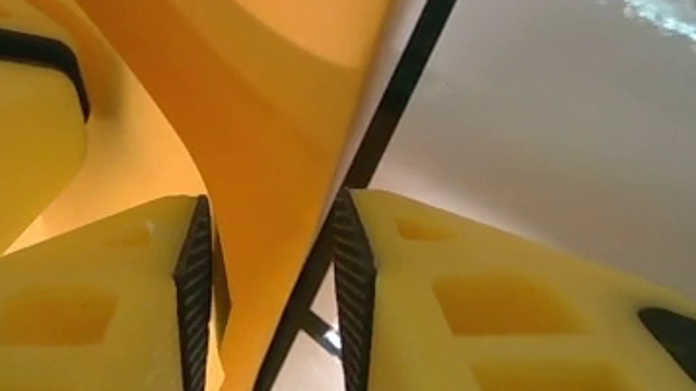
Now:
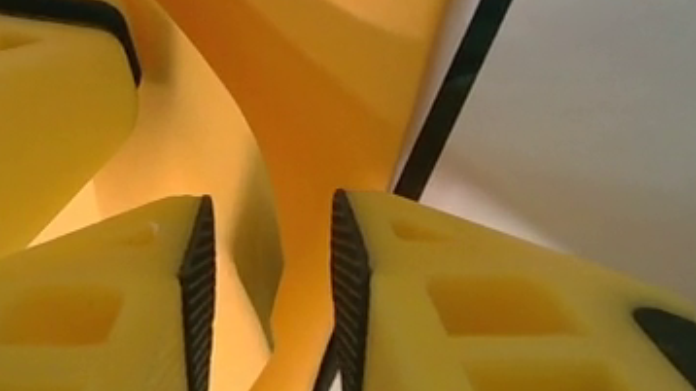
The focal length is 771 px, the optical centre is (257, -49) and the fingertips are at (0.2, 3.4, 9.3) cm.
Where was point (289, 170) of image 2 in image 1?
[231, 202]
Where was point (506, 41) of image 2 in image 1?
[440, 63]
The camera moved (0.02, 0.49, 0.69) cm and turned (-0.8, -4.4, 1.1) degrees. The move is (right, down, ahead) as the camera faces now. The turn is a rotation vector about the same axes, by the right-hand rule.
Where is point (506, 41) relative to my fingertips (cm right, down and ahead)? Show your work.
Same point in image 1: (440, 63)
Lens distortion: small
With the camera's turn undone = (440, 63) rotated by (0.8, 4.4, -1.1) degrees = (505, 50)
Shift in y = 50 - 41 = 9 px, too small to triangulate
Estimated depth ≈ 10.1 cm
Right of the camera = (x - centre x) · depth / focal length = (506 - 257) · 10.1 / 771 = 3.3 cm
Down from the camera = (y - centre y) · depth / focal length = (41 - (-49)) · 10.1 / 771 = 1.2 cm
Offset = (right, down, depth) - fingertips = (3.3, 1.2, 10.1) - (0.2, 3.4, 9.3) = (3.1, -2.2, 0.8) cm
Between the fingers? no
